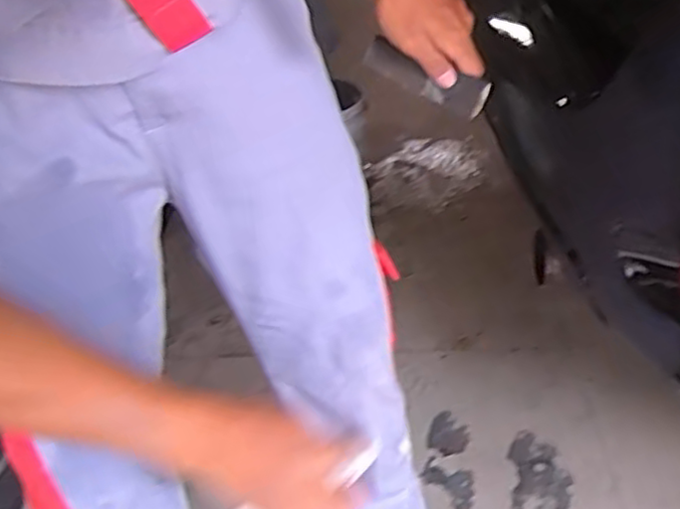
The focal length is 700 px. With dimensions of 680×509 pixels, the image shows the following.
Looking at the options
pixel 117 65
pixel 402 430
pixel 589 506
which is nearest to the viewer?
pixel 117 65

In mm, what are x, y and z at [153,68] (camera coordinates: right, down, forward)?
(-130, -131, 496)

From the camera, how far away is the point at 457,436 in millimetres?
1229

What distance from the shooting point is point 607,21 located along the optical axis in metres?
0.880

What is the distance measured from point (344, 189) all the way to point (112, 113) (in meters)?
0.211

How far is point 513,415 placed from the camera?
127.5 centimetres

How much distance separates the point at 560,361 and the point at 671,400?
0.725 ft

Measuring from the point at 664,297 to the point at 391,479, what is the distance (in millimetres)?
408

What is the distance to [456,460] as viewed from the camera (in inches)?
46.71

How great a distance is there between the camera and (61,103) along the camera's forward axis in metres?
0.503

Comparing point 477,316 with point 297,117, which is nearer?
point 297,117

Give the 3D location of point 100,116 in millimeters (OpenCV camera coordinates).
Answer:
(-176, -101, 522)

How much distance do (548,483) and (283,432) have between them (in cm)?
75.9

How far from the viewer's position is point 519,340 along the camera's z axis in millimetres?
1473

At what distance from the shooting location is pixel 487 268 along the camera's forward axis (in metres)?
1.692

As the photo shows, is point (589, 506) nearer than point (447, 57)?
No

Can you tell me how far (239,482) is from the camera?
479 millimetres

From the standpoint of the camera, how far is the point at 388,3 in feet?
1.908

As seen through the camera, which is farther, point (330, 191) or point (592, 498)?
point (592, 498)

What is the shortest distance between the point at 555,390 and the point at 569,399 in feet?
0.114

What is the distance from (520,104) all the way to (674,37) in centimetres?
27.7

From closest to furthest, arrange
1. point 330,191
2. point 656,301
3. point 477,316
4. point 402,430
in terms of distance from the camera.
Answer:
point 656,301 → point 330,191 → point 402,430 → point 477,316

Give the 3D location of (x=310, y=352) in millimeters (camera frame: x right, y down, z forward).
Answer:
(-29, 96, 685)
